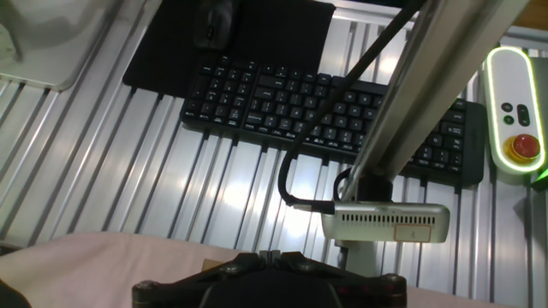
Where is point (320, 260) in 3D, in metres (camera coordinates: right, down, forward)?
(0.050, 0.126, 0.443)

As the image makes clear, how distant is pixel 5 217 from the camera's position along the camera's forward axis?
47.1cm

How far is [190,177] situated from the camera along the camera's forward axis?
0.490 meters

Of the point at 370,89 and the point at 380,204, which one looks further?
the point at 370,89

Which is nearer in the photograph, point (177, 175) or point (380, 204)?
point (380, 204)

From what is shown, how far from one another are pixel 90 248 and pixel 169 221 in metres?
0.090

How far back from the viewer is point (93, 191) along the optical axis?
0.483 m

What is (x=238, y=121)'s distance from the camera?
48.9 centimetres

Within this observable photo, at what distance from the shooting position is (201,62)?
0.533 meters

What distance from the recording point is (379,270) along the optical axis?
1.428 feet

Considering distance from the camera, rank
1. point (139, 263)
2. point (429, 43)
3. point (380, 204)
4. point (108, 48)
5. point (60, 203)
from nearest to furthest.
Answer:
point (429, 43), point (380, 204), point (139, 263), point (60, 203), point (108, 48)

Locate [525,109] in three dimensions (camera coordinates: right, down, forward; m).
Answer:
(0.300, -0.050, 0.469)

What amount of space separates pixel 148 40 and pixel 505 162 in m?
0.499

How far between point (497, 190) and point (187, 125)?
396 mm

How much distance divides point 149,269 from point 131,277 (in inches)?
0.82

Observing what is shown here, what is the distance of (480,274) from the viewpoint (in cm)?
42.9

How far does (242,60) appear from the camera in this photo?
0.529 metres

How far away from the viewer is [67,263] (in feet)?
1.423

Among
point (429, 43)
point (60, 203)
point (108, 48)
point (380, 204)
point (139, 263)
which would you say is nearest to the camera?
point (429, 43)

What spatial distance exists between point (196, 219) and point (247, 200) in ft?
0.211

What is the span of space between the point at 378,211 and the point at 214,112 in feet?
0.953

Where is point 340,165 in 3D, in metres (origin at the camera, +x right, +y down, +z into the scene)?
(0.081, 0.019, 0.487)

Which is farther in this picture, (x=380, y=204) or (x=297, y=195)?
(x=297, y=195)
